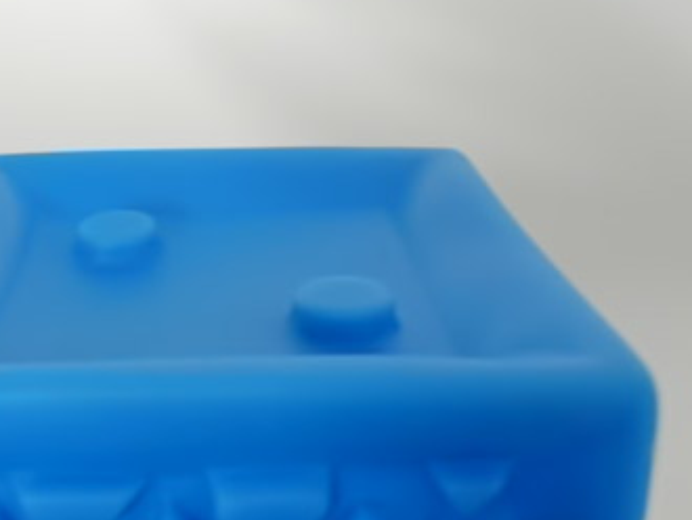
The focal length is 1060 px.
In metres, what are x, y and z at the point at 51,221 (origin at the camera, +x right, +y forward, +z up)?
(-0.027, 0.097, 0.004)

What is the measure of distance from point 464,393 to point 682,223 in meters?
0.18

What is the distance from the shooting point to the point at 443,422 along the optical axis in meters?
0.07

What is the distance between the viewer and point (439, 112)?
0.733ft

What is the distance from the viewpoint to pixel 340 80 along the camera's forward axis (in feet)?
0.72

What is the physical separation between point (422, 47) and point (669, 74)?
0.05 metres

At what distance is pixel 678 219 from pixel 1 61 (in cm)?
14.7

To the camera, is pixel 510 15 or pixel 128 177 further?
pixel 510 15

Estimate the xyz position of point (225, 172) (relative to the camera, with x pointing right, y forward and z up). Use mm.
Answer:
(-12, 103, 9)

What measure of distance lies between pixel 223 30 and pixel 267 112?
1.9 cm

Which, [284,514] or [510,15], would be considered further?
[510,15]

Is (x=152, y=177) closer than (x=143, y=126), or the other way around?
(x=152, y=177)

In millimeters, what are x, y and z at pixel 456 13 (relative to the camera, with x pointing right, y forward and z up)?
(22, 217, 50)

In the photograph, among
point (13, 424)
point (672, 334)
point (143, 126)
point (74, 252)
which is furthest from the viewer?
point (672, 334)

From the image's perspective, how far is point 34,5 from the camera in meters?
0.21

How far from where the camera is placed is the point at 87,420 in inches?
2.70

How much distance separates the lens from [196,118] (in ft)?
0.72

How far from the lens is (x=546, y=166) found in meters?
0.23

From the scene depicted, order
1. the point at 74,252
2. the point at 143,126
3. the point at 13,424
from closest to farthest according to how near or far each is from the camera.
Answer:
1. the point at 13,424
2. the point at 74,252
3. the point at 143,126

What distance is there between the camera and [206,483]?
0.234 ft

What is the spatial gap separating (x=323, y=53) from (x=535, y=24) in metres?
0.04

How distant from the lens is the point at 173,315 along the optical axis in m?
0.08
